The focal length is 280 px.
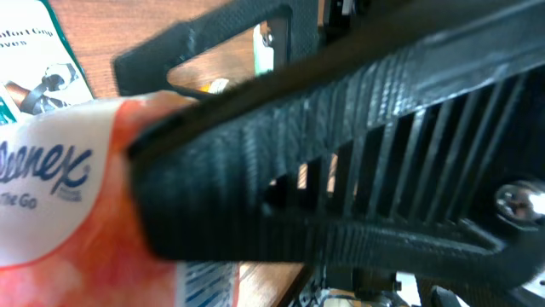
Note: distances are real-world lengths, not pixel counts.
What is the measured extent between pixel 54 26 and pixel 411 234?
298 millimetres

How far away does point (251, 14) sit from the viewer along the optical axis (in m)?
0.092

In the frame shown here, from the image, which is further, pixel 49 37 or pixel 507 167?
pixel 49 37

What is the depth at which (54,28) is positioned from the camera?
226 millimetres

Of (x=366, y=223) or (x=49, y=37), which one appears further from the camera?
(x=49, y=37)

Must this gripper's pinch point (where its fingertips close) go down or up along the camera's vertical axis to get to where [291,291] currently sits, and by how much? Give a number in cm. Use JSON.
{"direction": "down", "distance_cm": 19.1}

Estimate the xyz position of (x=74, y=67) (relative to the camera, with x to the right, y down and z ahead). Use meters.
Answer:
(-0.170, -0.074, 0.234)

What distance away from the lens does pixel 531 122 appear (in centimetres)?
4.9

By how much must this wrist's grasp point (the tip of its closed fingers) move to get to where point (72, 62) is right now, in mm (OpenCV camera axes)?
(-170, -112, 139)

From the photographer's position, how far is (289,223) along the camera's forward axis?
4.3 cm

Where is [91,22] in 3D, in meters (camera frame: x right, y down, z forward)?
(-0.173, -0.125, 0.261)

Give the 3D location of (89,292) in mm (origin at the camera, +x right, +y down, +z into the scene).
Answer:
(-34, 26, 51)

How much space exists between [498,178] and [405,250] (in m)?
0.024

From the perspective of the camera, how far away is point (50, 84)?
0.217 metres

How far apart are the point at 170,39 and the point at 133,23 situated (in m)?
0.263

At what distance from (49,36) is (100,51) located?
4.5 cm

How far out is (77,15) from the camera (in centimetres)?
25.2

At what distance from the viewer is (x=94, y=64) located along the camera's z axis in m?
0.259

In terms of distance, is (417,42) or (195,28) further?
(195,28)

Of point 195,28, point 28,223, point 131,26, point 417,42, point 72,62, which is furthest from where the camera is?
point 131,26

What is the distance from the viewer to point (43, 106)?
0.695 feet

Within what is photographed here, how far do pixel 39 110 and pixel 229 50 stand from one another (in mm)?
252

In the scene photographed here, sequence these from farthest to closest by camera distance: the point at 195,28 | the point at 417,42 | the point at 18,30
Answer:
the point at 18,30, the point at 195,28, the point at 417,42

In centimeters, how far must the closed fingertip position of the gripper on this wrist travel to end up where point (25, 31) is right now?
25.4

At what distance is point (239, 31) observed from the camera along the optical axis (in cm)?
9.4

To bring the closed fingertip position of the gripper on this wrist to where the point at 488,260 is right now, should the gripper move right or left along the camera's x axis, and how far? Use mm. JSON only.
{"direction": "right", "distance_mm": 44}

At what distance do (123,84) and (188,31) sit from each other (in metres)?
0.025
